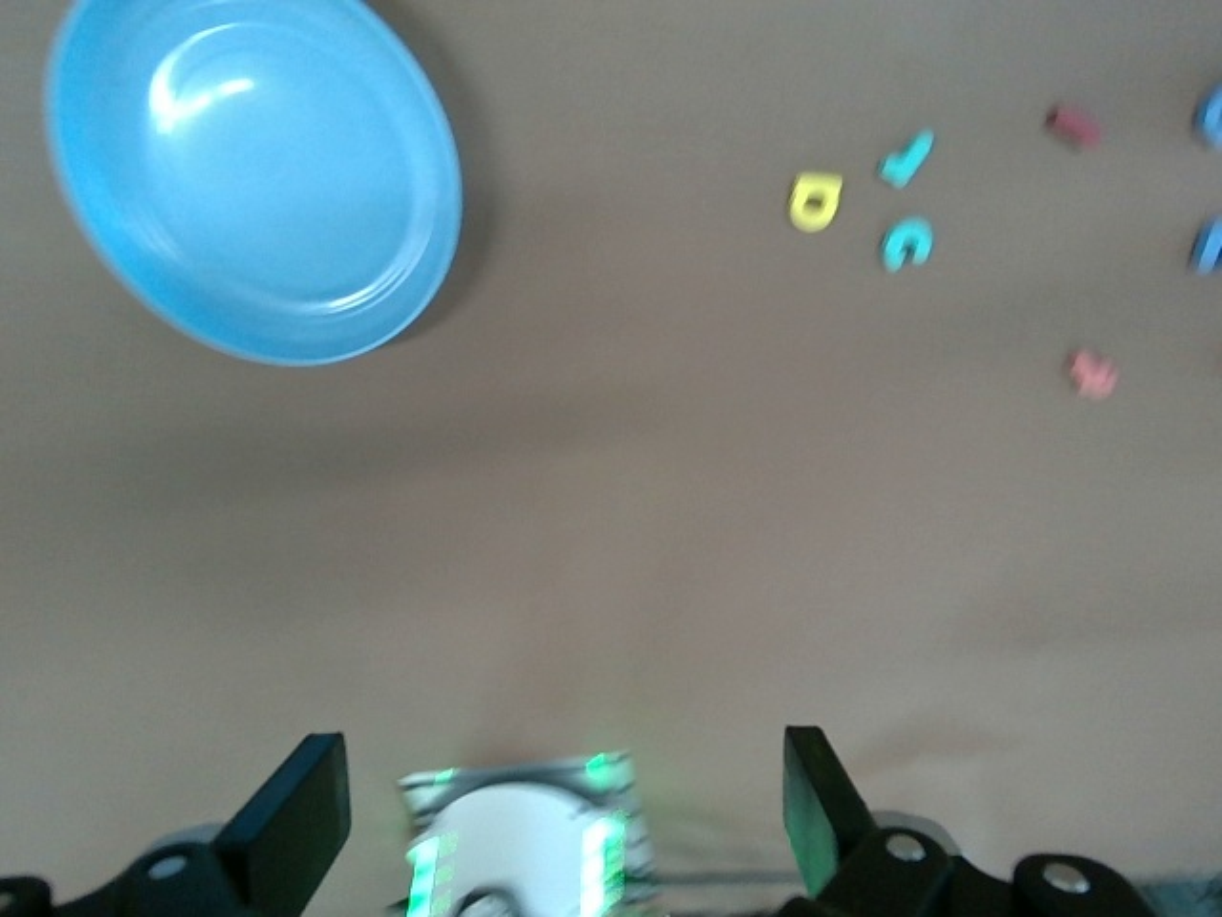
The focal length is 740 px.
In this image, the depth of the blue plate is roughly thirty-nine centimetres.
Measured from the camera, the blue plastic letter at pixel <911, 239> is forty-one centimetres away.
